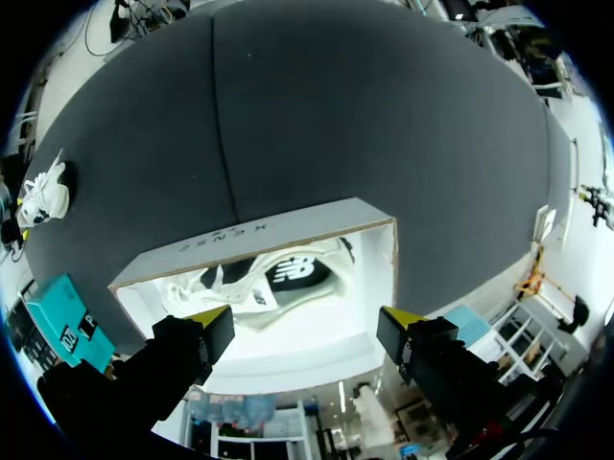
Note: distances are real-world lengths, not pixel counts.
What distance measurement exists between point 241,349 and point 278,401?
2.35m

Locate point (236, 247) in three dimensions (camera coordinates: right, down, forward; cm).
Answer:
(-7.3, 1.3, 20.0)

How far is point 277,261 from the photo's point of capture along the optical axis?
0.646ft

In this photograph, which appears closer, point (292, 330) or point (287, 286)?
point (287, 286)

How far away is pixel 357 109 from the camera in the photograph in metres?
0.23

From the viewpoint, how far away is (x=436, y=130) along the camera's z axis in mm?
256

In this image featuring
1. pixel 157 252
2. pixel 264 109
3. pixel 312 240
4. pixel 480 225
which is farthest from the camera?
pixel 480 225

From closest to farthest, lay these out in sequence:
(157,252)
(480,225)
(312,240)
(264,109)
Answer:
1. (312,240)
2. (264,109)
3. (157,252)
4. (480,225)

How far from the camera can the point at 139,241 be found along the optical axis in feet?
0.83

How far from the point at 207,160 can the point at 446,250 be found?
0.45m

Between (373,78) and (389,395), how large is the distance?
373.1 centimetres

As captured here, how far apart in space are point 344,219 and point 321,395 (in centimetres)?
264.2

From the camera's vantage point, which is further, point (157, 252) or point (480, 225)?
point (480, 225)

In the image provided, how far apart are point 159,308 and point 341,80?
46.8cm

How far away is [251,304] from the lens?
21.0cm

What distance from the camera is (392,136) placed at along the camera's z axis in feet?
0.83

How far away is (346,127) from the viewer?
0.24 metres

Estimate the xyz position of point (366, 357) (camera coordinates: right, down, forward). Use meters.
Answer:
(0.115, 0.239, 0.331)

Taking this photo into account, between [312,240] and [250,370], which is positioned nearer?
[312,240]

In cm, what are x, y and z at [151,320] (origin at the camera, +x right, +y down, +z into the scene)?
(-26.1, 14.2, 24.0)

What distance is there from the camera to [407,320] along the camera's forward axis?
0.292ft

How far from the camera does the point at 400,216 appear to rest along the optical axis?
0.988 ft

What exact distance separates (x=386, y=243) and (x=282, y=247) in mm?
114
